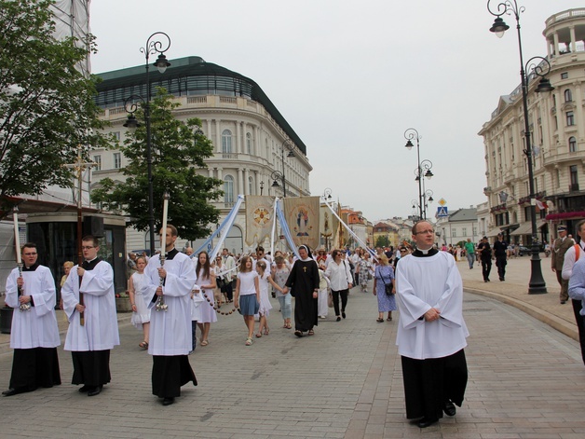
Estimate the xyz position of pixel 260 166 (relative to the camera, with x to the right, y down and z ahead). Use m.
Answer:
(-3.66, -6.04, 65.19)

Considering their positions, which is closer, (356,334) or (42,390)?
(42,390)

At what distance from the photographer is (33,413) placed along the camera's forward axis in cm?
637

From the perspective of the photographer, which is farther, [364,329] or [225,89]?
[225,89]

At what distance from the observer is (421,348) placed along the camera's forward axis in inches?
207

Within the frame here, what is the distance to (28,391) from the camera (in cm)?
743

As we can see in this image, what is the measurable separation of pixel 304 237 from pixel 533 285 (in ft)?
26.5

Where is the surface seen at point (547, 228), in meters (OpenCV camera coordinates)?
(29.42, 1.08, 66.14)

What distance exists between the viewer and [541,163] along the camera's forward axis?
67.8 metres

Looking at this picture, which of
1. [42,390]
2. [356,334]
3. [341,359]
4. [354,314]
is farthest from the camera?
[354,314]

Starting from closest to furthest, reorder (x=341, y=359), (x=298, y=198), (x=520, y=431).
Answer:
(x=520, y=431)
(x=341, y=359)
(x=298, y=198)

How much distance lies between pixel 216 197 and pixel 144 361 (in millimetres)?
24072

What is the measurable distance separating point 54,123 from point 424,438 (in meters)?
13.1

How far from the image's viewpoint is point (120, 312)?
17.3 metres

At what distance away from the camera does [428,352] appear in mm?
5279

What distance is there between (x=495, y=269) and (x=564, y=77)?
35809 mm

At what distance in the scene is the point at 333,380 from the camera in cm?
748

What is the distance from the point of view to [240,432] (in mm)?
5407

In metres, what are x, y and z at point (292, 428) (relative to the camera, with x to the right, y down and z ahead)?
(0.00, 1.99, 5.47)

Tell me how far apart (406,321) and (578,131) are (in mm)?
62662

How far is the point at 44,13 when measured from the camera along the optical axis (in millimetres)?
14916

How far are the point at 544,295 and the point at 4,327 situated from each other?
13837 mm

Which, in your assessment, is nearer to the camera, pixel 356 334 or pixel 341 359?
pixel 341 359
